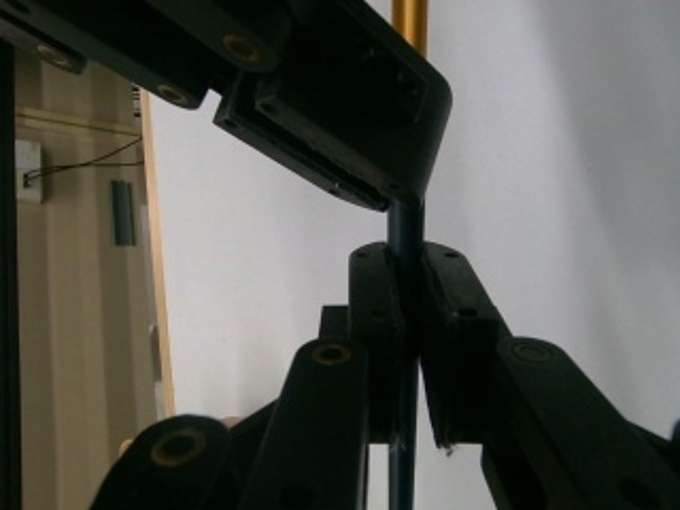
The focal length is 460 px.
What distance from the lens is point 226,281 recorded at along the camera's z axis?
1.111 feet

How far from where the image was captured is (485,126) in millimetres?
168

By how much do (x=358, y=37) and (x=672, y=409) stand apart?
0.419ft

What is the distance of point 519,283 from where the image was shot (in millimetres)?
159

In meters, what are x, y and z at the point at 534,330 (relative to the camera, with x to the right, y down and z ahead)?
(0.066, 0.026, 0.155)

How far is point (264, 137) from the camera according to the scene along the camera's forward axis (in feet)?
0.287

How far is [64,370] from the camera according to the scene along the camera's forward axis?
1.249 metres

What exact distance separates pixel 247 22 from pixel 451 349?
2.34 inches

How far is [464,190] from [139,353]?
4.649ft

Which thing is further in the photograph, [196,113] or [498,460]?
[196,113]

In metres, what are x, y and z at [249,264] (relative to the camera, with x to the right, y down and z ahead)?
(-0.060, 0.006, 0.312)

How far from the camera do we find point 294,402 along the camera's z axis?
61 mm

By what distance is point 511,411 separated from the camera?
66 millimetres

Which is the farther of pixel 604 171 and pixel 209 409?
pixel 209 409

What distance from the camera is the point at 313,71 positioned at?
0.248 feet

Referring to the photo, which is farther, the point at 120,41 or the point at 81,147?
the point at 81,147

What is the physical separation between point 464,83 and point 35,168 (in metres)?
1.534
